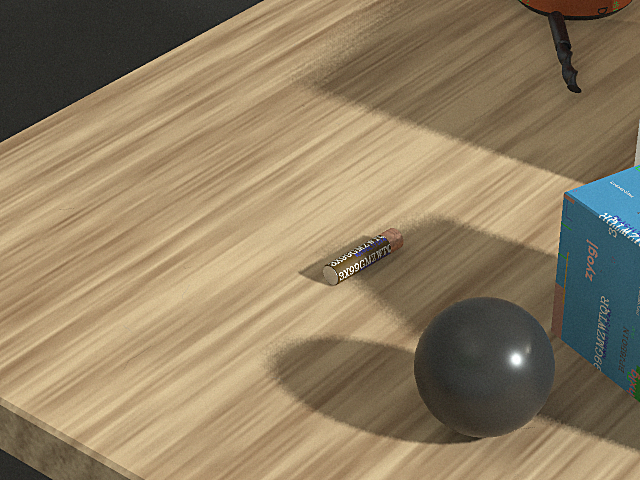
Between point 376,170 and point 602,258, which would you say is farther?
point 376,170

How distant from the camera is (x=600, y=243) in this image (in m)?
0.719

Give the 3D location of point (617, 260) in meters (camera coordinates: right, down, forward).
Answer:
(0.121, 0.008, 0.712)

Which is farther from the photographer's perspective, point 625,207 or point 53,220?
point 53,220

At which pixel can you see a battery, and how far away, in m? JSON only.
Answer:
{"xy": [363, 256], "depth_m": 0.804}

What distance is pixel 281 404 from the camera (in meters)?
0.729

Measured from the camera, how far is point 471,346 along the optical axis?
679 mm

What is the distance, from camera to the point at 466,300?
69.9 centimetres

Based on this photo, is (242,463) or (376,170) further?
(376,170)

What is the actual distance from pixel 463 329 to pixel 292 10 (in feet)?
1.302

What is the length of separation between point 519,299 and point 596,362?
0.191 feet

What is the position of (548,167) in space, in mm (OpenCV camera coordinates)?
(116, -37, 887)

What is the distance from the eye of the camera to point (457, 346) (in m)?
0.681

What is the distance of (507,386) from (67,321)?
0.694 feet

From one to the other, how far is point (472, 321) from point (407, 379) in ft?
0.225

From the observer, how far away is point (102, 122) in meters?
0.924

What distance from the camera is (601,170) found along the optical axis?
884mm

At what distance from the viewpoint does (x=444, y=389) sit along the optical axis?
2.242 feet
